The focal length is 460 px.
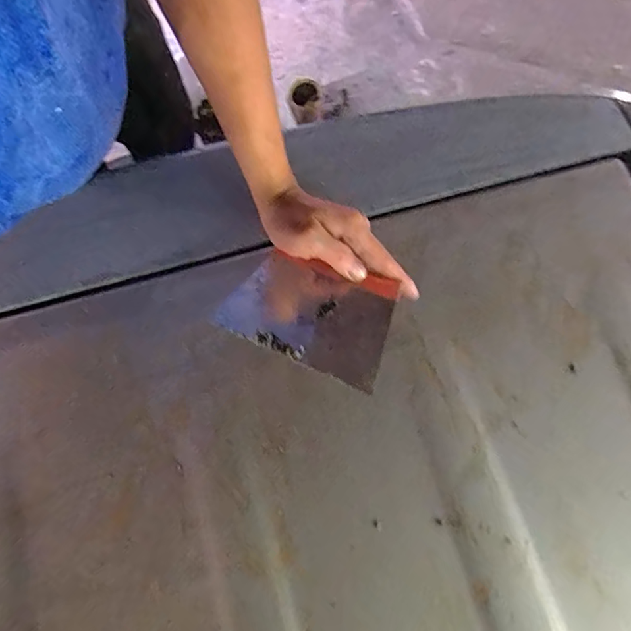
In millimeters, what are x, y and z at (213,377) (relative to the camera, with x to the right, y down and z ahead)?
(-91, 55, 409)

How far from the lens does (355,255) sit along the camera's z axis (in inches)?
14.92

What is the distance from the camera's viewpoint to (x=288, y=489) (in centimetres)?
38.3

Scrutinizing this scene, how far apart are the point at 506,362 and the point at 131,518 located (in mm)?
351

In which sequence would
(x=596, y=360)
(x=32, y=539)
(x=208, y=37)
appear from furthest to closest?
(x=596, y=360) → (x=32, y=539) → (x=208, y=37)

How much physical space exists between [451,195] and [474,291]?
4.17 inches

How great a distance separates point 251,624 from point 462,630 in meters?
0.165

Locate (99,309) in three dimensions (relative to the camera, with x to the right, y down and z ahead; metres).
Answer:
(-0.203, -0.006, 0.430)

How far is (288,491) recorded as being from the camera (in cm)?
38.2

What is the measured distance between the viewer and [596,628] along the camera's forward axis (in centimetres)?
36.0

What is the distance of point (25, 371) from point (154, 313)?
12.5cm

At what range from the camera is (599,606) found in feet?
1.194

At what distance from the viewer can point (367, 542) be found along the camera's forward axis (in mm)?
374

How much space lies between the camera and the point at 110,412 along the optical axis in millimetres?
403

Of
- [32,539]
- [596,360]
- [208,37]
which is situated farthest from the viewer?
[596,360]

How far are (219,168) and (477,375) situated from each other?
0.318 m

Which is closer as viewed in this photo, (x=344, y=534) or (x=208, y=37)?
(x=208, y=37)

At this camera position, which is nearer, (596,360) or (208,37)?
(208,37)

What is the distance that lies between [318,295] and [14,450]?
11.69 inches

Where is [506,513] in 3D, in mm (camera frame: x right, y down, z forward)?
(160, 165, 382)

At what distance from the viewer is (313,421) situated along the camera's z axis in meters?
0.397

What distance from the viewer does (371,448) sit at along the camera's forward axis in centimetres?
39.1

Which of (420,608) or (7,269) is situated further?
(7,269)
